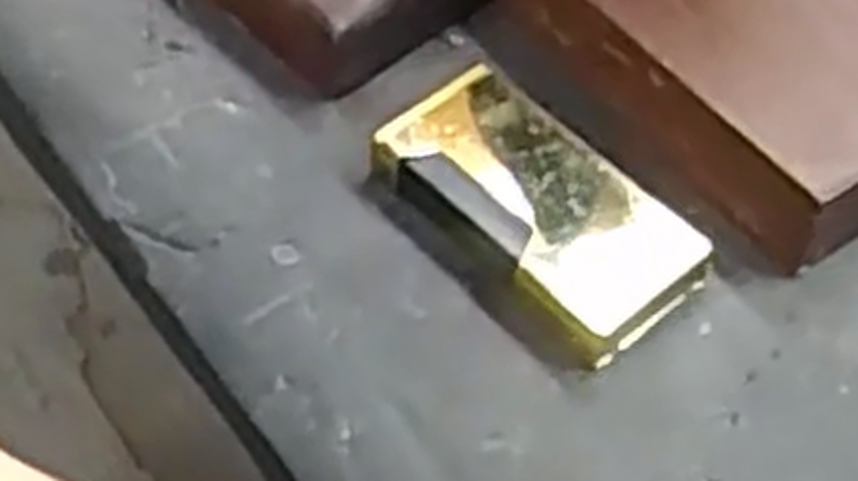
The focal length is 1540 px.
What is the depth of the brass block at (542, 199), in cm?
32.6
